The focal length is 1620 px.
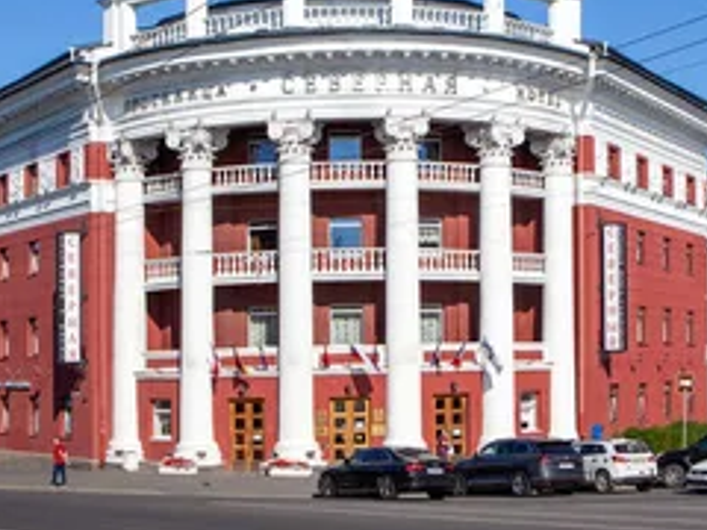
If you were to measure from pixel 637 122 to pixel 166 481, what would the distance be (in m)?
23.5

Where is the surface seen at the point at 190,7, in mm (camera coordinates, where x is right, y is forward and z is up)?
(-5554, 55158, 8774)

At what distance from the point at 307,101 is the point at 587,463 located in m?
15.8

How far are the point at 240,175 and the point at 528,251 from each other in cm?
1074

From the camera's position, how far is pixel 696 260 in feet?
233

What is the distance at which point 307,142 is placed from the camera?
53.7 m

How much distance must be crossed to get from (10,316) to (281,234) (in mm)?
18094

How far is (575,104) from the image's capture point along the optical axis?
56978 millimetres

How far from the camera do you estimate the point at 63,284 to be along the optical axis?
5990cm

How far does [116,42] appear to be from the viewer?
57884 millimetres

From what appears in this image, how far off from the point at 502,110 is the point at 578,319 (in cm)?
859

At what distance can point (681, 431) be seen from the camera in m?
58.4

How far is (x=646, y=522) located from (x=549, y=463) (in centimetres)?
1273

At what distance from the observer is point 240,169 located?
5525 centimetres

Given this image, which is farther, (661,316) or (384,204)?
(661,316)

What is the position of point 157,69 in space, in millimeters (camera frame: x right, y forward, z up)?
(-6651, 55326, 6674)

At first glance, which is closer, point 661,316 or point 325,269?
point 325,269

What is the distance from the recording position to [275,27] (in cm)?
5323

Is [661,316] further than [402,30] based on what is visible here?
Yes

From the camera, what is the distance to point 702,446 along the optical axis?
161ft

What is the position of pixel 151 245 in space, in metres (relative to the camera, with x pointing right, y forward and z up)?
(-7.29, 59.22, 0.71)
